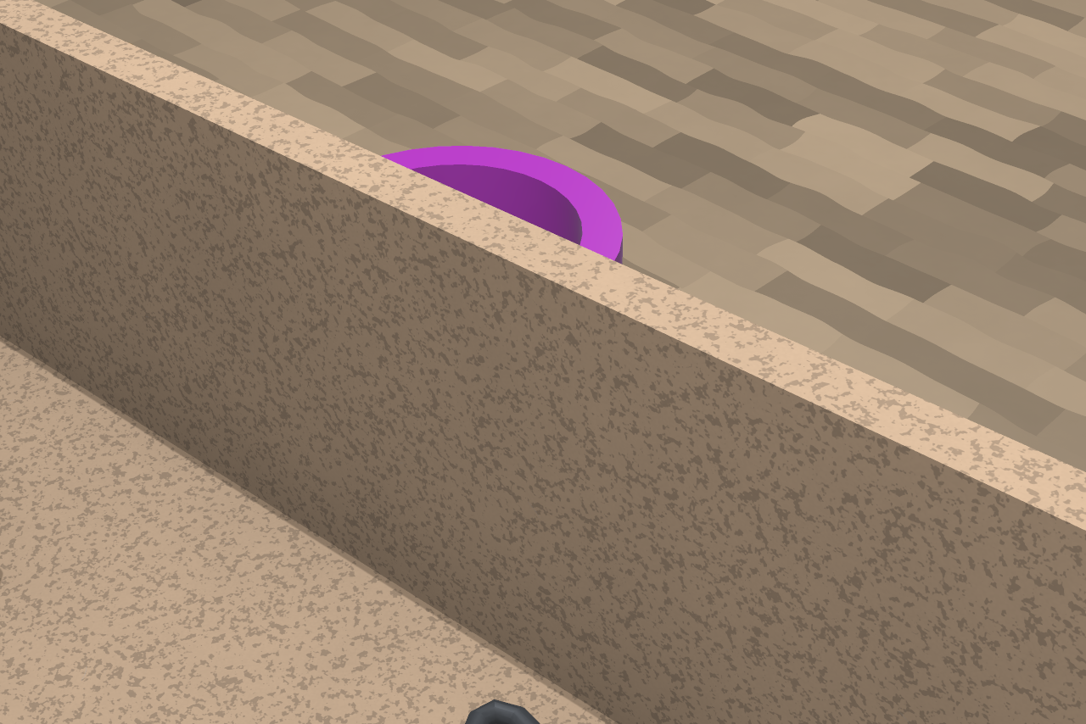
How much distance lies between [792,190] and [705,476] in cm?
145.1

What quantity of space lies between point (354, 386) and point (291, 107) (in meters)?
1.55

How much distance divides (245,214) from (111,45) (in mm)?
63

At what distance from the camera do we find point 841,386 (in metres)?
0.32

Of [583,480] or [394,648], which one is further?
[394,648]

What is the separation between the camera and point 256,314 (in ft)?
1.42

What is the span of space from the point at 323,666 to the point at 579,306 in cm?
13.0

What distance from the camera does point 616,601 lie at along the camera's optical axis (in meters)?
0.39

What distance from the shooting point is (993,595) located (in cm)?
30.9

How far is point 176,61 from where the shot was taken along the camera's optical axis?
6.619 ft

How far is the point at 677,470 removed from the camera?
35.1cm

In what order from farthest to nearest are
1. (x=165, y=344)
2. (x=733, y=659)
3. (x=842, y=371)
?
(x=165, y=344) > (x=733, y=659) > (x=842, y=371)

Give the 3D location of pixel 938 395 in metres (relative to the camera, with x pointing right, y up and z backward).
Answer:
(0.338, -0.029, -1.493)

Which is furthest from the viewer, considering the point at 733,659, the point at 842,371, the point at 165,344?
the point at 165,344

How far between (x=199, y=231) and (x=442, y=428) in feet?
0.27

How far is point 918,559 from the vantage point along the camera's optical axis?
0.32 metres

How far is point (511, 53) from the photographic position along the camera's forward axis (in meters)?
2.02

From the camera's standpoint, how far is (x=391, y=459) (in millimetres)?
421

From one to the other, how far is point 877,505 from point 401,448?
136 mm

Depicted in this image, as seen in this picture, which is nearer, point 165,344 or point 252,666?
point 252,666

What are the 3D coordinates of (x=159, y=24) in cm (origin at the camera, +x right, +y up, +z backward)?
(-46.0, 40.5, -209.7)

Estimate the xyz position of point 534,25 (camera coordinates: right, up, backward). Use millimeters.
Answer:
(-10, 400, -2079)
